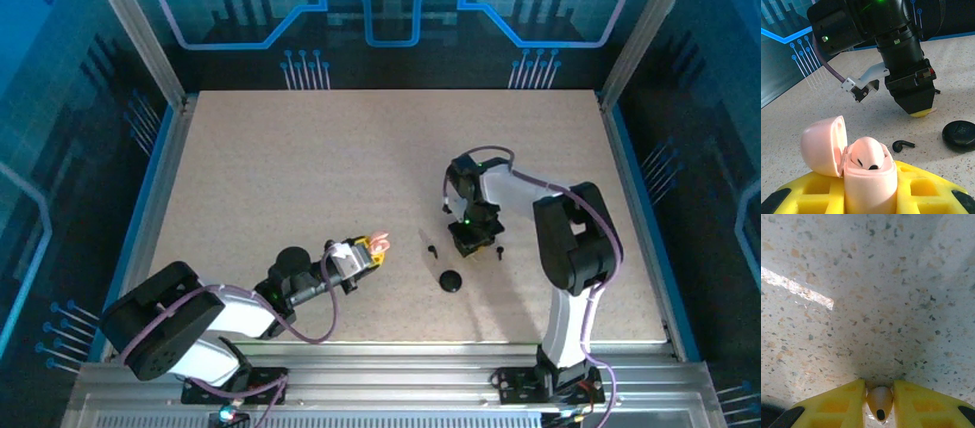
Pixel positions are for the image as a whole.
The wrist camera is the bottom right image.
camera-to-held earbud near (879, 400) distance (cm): 9
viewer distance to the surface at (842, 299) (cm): 7
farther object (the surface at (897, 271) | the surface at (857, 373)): surface at (857, 373)
